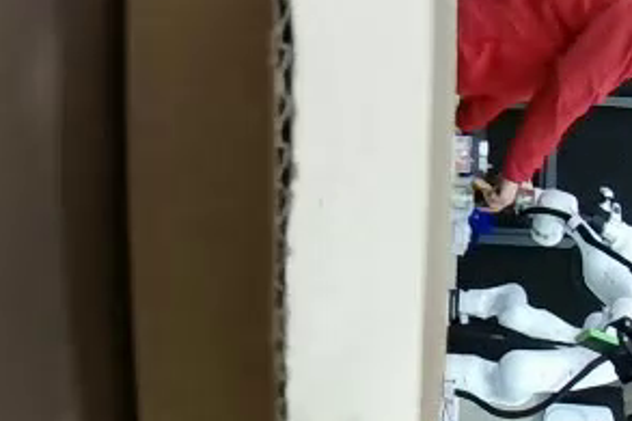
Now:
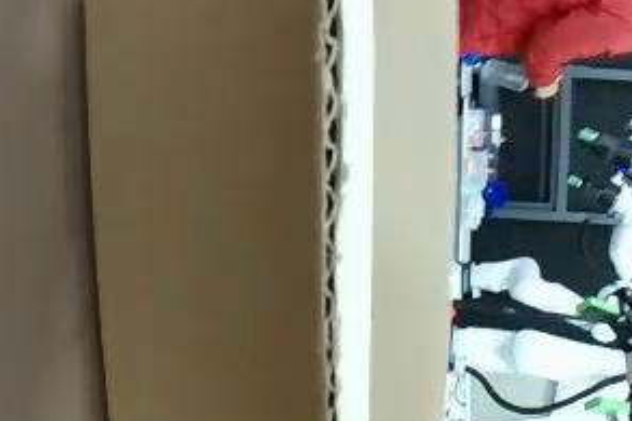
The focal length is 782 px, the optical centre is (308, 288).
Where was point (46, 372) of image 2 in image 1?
[71, 394]
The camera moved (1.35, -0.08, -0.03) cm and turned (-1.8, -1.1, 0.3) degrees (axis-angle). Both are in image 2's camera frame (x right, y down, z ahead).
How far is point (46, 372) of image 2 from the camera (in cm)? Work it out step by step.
Match in image 1: (71, 394)
Lens distortion: too large to triangulate
Estimated depth ≈ 22.9 cm
